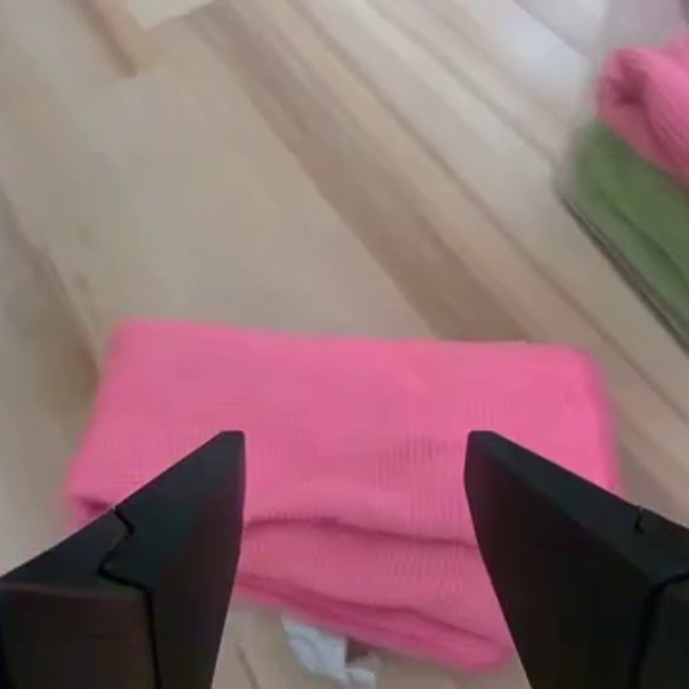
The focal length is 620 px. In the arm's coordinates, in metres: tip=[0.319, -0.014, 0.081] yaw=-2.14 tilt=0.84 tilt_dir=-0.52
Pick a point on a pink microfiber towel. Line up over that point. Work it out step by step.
Pink microfiber towel: at (356, 410)
Spot straight below the gripper: (358, 525)
Offset right in the picture ~ 0.000 m
Offset up in the picture ~ 0.031 m
Picture right, in the arm's axes = (cos(yaw), sin(yaw)) = (cos(-2.14), sin(-2.14)) = (-0.539, -0.842)
Picture up, in the arm's axes = (-sin(yaw), cos(yaw)) = (0.842, -0.539)
Move = offset right * picture right + offset up * picture up = 0.000 * (-0.539, -0.842) + 0.031 * (0.842, -0.539) = (0.026, -0.017) m
New position = tip + move = (0.319, -0.014) + (0.026, -0.017) = (0.345, -0.031) m
Distance to move = sqrt(0.026**2 + (-0.017)**2) = 0.031 m
Lined up already (within 0.02 m)? 0.031 >= 0.02, so no
